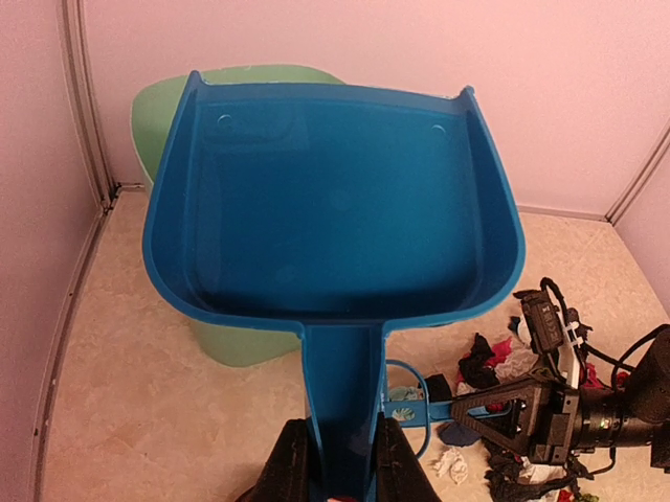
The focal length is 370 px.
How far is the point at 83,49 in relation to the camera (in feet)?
1.24

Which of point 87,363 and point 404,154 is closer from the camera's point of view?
point 404,154

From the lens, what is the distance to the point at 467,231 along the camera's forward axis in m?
0.13

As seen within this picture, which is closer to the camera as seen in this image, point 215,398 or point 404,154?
point 404,154

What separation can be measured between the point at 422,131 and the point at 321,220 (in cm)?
5.5

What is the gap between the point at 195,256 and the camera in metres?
0.12

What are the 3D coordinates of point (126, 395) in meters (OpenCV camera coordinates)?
(-0.234, 0.161, 0.345)

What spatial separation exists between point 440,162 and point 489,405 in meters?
0.24

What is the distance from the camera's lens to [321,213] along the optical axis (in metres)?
0.12

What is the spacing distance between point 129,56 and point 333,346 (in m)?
0.52

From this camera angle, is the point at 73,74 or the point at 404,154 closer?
the point at 404,154

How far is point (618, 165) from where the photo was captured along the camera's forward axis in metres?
0.69

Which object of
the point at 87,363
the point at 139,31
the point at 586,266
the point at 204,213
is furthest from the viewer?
the point at 586,266

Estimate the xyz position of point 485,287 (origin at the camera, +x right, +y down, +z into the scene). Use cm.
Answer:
(5.1, 1.2, 11.9)

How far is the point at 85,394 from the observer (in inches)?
13.06

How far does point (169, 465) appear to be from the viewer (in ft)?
1.01

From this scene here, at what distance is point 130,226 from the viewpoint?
0.51m

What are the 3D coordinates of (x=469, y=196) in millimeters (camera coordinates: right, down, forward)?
(50, -21, 132)

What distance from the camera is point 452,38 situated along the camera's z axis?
46.0cm

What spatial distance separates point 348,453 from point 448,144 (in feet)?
0.38

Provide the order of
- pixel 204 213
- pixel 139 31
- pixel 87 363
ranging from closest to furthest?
pixel 204 213 < pixel 87 363 < pixel 139 31

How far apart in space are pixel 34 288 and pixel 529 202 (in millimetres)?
909

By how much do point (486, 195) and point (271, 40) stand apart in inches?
16.96
